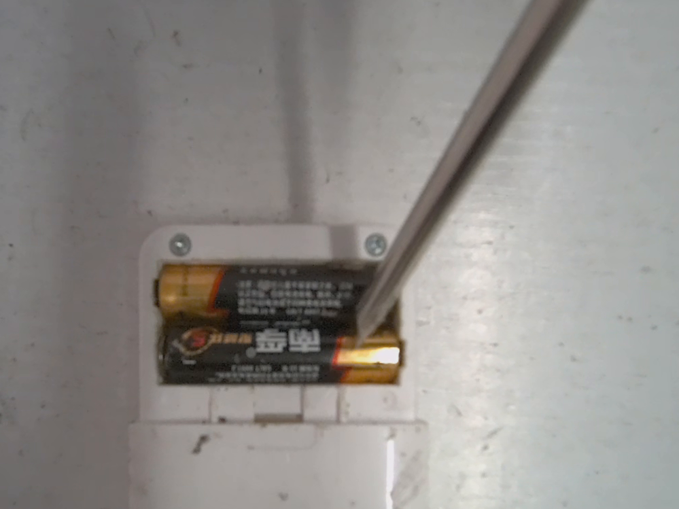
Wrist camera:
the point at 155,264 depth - 8 centimeters
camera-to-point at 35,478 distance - 8 centimeters
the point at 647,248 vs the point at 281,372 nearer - the point at 281,372
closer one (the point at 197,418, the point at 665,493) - the point at 197,418
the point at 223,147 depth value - 10 centimeters
